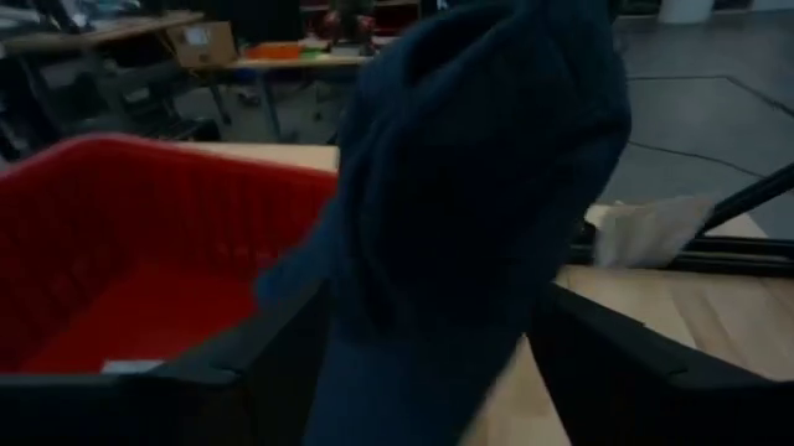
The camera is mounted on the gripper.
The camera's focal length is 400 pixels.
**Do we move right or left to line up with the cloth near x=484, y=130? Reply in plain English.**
To line up with the cloth near x=484, y=130, the gripper must shift right.

